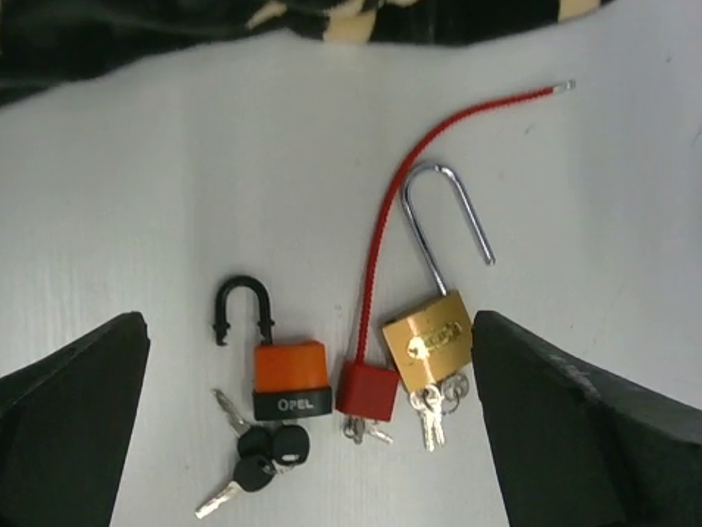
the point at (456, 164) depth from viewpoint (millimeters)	377
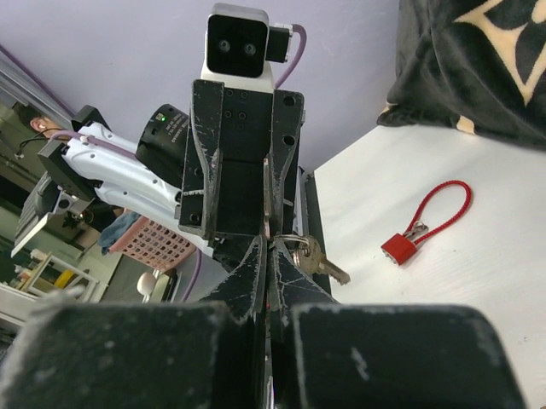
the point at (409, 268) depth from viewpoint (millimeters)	417
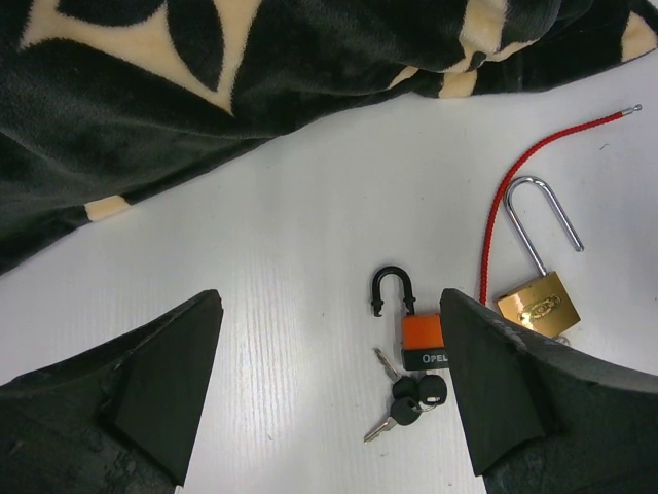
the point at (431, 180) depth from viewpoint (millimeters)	342
